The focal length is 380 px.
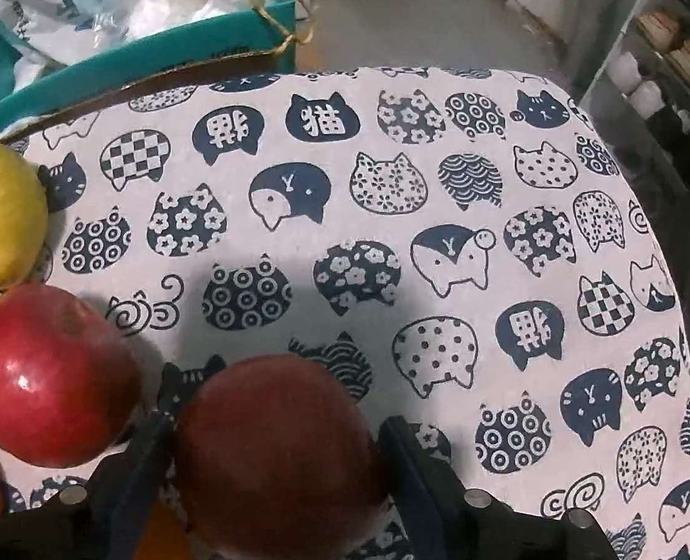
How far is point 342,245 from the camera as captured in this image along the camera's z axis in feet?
0.601

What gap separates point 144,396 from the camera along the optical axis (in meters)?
0.148

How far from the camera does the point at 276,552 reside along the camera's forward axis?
0.081 metres

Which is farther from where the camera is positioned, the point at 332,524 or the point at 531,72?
the point at 531,72

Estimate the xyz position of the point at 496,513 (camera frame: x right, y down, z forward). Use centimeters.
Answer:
(3.7, 4.9, 6.9)

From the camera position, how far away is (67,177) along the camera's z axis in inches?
6.69

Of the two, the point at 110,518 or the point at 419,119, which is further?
the point at 419,119

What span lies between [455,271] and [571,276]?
0.221 ft

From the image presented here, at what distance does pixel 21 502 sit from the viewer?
4.34 inches

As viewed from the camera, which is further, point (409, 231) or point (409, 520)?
point (409, 231)

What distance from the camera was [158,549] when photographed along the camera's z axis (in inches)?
3.43

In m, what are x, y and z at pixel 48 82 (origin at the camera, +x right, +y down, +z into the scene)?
(-0.258, -0.198, 0.240)

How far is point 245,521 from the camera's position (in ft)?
0.258

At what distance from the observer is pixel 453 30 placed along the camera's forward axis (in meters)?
0.989

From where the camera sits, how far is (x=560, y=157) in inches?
8.06

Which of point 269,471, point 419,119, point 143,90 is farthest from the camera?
point 143,90

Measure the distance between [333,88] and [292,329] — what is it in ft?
0.445

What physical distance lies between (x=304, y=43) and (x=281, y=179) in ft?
0.840

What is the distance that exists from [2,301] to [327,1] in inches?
49.98

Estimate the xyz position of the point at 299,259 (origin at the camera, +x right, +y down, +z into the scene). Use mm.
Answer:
(-21, -10, 179)

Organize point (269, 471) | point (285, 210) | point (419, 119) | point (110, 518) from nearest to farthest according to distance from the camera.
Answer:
point (110, 518) → point (269, 471) → point (285, 210) → point (419, 119)

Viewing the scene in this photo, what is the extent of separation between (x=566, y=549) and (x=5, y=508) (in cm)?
22.6

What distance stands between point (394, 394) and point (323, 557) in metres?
0.084
